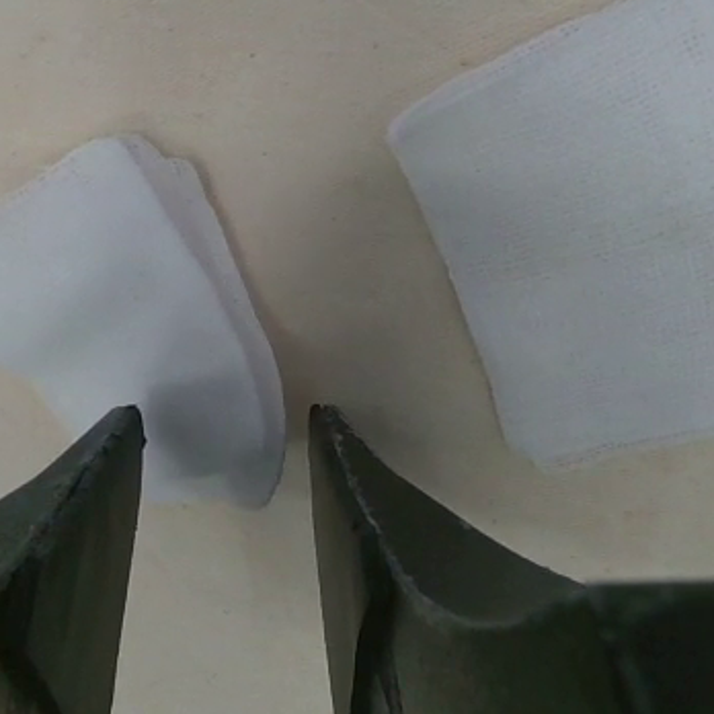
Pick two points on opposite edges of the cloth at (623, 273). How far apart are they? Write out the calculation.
Physical span ≈ 6.7 cm
Opposite edges: (544, 35), (679, 439)
Span in pixels = √((679 − 544)² + (439 − 35)²) = 426 px
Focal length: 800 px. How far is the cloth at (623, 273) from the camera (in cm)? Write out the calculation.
Distance from the camera = focal length × physical span ÷ span in pixels = 800 × 6.7 ÷ 426 = 12.6 cm
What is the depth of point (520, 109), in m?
0.117
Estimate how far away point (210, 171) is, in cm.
14.1
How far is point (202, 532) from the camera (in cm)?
17.3
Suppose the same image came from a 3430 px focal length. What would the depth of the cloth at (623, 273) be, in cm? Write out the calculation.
Distance from the camera = focal length × physical span ÷ span in pixels = 3430 × 6.7 ÷ 426 = 53.9 cm
